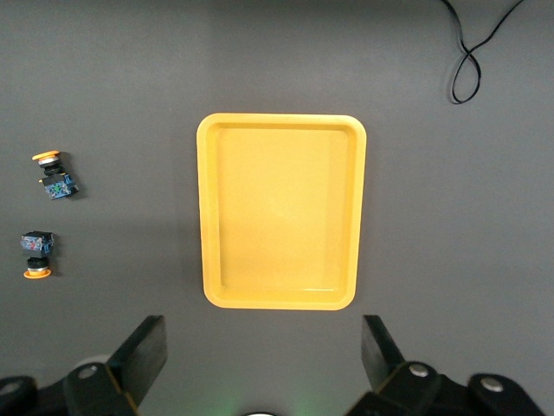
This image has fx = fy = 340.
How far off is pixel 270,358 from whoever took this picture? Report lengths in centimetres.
64.9 cm.
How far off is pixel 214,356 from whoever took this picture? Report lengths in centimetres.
65.1 cm.
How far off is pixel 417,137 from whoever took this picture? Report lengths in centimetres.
54.1 cm.
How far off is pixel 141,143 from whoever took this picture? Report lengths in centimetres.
55.6 cm.
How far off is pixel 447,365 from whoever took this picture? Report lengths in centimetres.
64.2 cm.
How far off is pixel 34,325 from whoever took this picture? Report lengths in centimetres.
64.6 cm.
